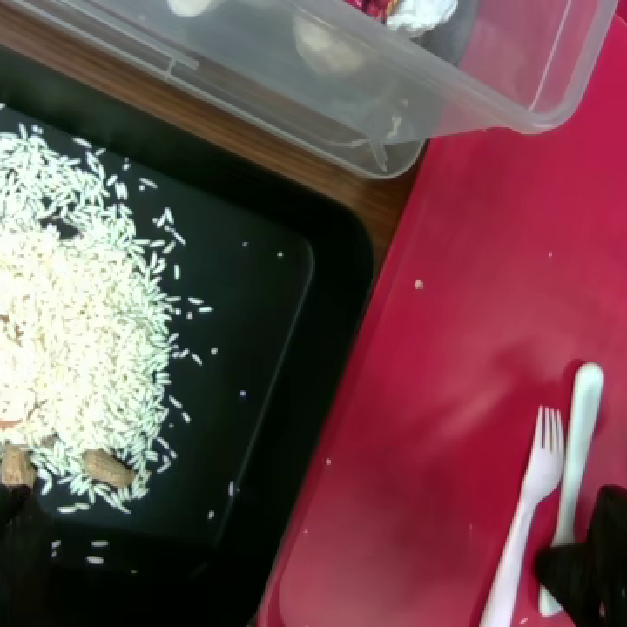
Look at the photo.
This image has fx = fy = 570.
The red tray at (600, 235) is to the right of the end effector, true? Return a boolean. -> true
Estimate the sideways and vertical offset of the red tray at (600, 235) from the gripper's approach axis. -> right 166 mm / down 32 mm
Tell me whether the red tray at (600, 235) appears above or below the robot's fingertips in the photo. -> above
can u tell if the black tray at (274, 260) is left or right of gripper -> left
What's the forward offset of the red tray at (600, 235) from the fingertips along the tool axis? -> 249 mm
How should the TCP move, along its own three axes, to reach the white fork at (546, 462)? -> right 131 mm / down 149 mm / forward 186 mm
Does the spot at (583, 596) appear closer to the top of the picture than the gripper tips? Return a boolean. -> false
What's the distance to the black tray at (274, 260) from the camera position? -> 253 mm
